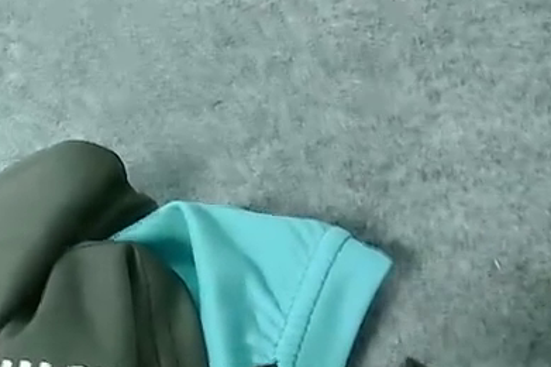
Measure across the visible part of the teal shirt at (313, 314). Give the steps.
Real size ≈ 6.5 cm
Endpoints: (210, 365), (382, 282)
Size in the image = sqrt((382 - 210)^2 + (365 - 282)^2) = 191 px
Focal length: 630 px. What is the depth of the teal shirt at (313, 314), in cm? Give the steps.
Depth = focal length * real size / size in the image = 630 * 6.5 / 191 = 21.4 cm
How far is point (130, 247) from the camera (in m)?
0.213
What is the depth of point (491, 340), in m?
0.230
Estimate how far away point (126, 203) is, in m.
0.252
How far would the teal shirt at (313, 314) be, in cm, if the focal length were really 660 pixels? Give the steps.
Depth = focal length * real size / size in the image = 660 * 6.5 / 191 = 22.5 cm
